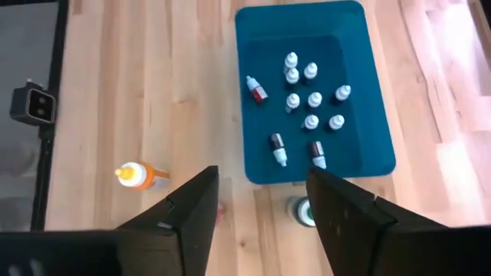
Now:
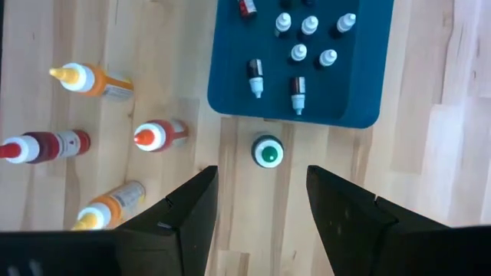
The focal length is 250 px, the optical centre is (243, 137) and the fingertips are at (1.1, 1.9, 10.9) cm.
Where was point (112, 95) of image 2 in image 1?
[156, 185]
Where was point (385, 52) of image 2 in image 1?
[383, 108]
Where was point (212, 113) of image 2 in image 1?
[244, 188]
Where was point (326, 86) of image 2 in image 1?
[340, 145]
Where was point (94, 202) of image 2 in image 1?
out of view
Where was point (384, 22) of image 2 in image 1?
[375, 86]
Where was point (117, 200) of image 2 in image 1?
out of view
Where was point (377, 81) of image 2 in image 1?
[385, 132]
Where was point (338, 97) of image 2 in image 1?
[353, 153]
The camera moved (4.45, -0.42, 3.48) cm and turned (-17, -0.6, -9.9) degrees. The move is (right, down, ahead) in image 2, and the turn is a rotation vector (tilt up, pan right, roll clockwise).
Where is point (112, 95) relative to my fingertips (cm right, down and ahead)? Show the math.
Match in image 1: (156, 185)
Lens distortion: small
Corrected for the turn = (156, 185) rotated by (17, 0.6, 9.9) degrees = (159, 95)
Disparity in x = 159 - 112 = 47 px
Pixels from centre = 159 - 243 = -84 px
Depth = (focal length * move right - pixels from centre * move ahead) / disparity = (250 * 4.45 - (-84) * 3.48) / 47 = (1112.5 - (-292.32)) / 47 = 1404.82 / 47 = 29.9 cm
Right of the camera = (x - centre x) * depth / focal length = (112 - 243) * 29.9 / 250 = -15.7 cm
Down from the camera = (y - centre y) * depth / focal length = (95 - 137) * 29.9 / 250 = -5.0 cm
From the fingertips = (right, down, depth) - fingertips = (-15.7, -5.0, 29.9) - (1.1, 1.9, 10.9) = (-16.8, -6.9, 19.0) cm
If I closed now, would that point be between the fingertips? no
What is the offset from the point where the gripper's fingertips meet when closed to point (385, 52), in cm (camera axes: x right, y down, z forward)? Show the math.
Match in image 1: (383, 108)
Lens distortion: small
Corrected for the turn = (383, 108) rotated by (17, 0.6, 9.9) degrees = (406, 55)
Disparity in x = 406 - 385 = 21 px
Pixels from centre = 406 - 243 = 163 px
Depth = (focal length * move right - pixels from centre * move ahead) / disparity = (250 * 4.45 - 163 * 3.48) / 21 = (1112.5 - 567.24) / 21 = 545.26 / 21 = 26.0 cm
Right of the camera: about 15.0 cm
Down from the camera: about -8.9 cm
From the fingertips = (right, down, depth) - fingertips = (15.0, -8.9, 26.0) - (1.1, 1.9, 10.9) = (13.9, -10.8, 15.1) cm
If I closed now, would that point be between the fingertips? no
